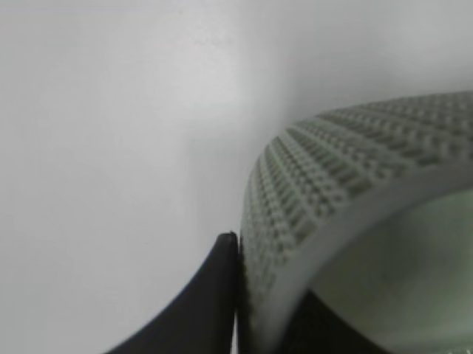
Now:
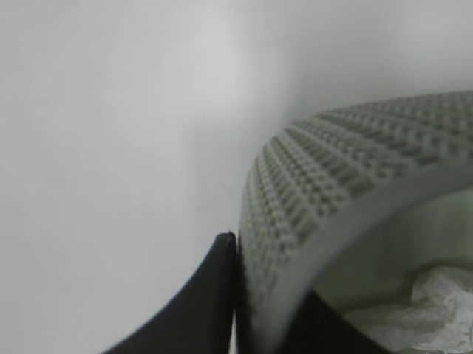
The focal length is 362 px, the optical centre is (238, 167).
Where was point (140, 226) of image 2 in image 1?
[102, 233]
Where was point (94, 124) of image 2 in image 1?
[50, 133]
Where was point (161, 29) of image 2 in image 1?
[106, 37]
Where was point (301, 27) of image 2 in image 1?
[240, 26]
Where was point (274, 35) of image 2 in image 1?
[215, 35]
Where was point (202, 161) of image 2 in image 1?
[158, 163]
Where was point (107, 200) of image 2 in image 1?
[68, 208]
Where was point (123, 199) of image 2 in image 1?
[84, 206]
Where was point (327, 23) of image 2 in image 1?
[264, 21]
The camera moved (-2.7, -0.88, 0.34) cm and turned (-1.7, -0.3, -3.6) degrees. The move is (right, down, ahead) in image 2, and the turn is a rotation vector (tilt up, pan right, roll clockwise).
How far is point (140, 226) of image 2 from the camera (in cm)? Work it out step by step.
In image 1: (102, 233)
Lens distortion: small
Without the rotation = (102, 233) rotated by (1.7, 0.3, 3.6) degrees = (101, 213)
Shift in x = 101 - 140 = -39 px
Pixels from centre = 101 - 238 = -137 px
Depth = (focal length · move right - pixels from centre · move ahead) / shift = (362 · (-2.7) - (-137) · 0.34) / (-39) = (-977.4 - (-46.58)) / (-39) = -930.82 / (-39) = 23.9 cm
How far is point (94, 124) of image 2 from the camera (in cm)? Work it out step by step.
In image 1: (50, 133)
Lens distortion: small
Without the rotation = (50, 133) rotated by (1.7, 0.3, 3.6) degrees = (55, 111)
Shift in x = 55 - 94 = -39 px
Pixels from centre = 55 - 238 = -183 px
Depth = (focal length · move right - pixels from centre · move ahead) / shift = (362 · (-2.7) - (-183) · 0.34) / (-39) = (-977.4 - (-62.22)) / (-39) = -915.18 / (-39) = 23.5 cm
